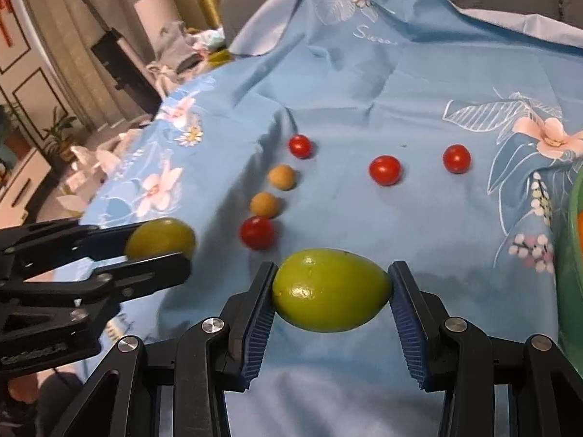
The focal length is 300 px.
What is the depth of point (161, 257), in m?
0.13
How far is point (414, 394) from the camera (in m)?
0.13
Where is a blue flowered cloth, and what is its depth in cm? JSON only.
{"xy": [372, 72], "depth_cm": 38.7}
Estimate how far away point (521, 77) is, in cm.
35.3
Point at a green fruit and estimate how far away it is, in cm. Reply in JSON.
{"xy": [321, 288], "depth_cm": 9.6}
